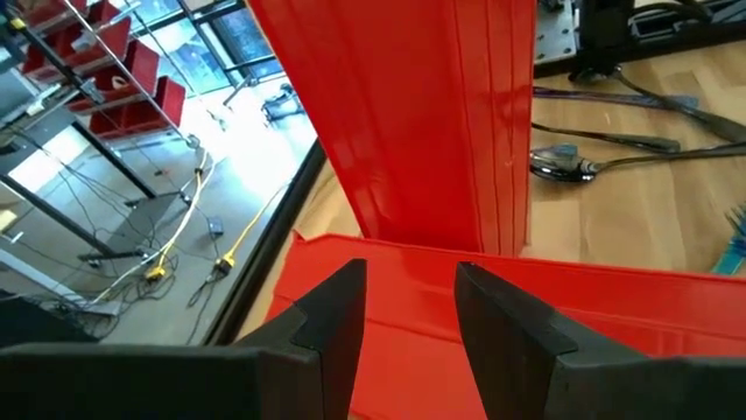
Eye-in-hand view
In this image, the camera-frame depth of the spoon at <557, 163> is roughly 368 mm.
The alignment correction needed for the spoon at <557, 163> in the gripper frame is 166 mm right and 24 mm down.
